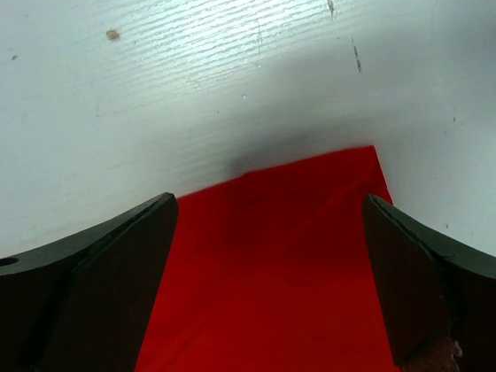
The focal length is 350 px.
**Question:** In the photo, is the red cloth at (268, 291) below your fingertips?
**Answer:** Yes.

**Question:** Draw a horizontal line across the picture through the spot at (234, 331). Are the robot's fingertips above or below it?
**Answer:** Above.

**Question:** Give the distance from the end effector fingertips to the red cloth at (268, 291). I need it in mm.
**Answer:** Approximately 97 mm.

